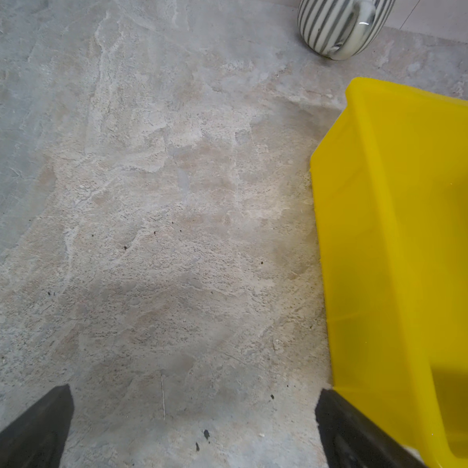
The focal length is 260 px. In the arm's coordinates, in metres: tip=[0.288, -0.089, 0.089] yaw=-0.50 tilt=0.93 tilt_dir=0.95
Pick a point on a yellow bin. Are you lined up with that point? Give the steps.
Yellow bin: at (447, 190)
Where the gripper would land if lowered straight down: (182, 379)
Gap right in the image ≈ 0.267 m
Gap up in the image ≈ 0.160 m
Image right, in the arm's axes = (cos(yaw), sin(yaw)) = (cos(-0.50), sin(-0.50)) = (0.878, -0.479)
Image up, in the arm's axes = (-sin(yaw), cos(yaw)) = (0.479, 0.878)
Move = gap right × image right + gap up × image up = 0.267 × (0.878, -0.479) + 0.160 × (0.479, 0.878) = (0.311, 0.013) m
New position = tip + move = (0.288, -0.089) + (0.311, 0.013) = (0.599, -0.076) m
Distance to move = √(0.311² + 0.013²) = 0.311 m
Lined up (within 0.02 m)? 0.311 ≥ 0.02, so no
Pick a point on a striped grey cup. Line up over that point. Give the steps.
Striped grey cup: at (338, 25)
Where the gripper would land if lowered straight down: (182, 379)
Gap right in the image ≈ 0.152 m
Gap up in the image ≈ 0.314 m
Image right, in the arm's axes = (cos(yaw), sin(yaw)) = (cos(-0.50), sin(-0.50)) = (0.878, -0.479)
Image up, in the arm's axes = (-sin(yaw), cos(yaw)) = (0.479, 0.878)
Move = gap right × image right + gap up × image up = 0.152 × (0.878, -0.479) + 0.314 × (0.479, 0.878) = (0.284, 0.203) m
New position = tip + move = (0.288, -0.089) + (0.284, 0.203) = (0.572, 0.114) m
Distance to move = √(0.284² + 0.203²) = 0.349 m
Lined up before moving (within 0.02 m)? 0.349 ≥ 0.02, so no
